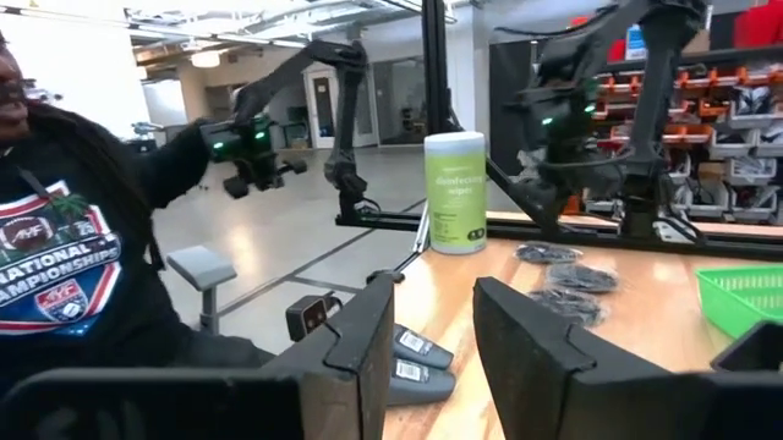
(1) how much do we shift the wrist sideways to center the fingers on the green basket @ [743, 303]
Use a full sentence.
Solution: I need to move sideways to line up with the green basket, and the move is 34.0 centimetres right.
(2) The green basket relative to the end effector axis, up/down, as seen from the wrist camera? Use a full sentence.
Solution: In the tool frame, the up-or-down offset from the tool line to the green basket is 15.8 centimetres down.
(3) would 35 centimetres of forward travel leave the gripper short of the green basket
Solution: no
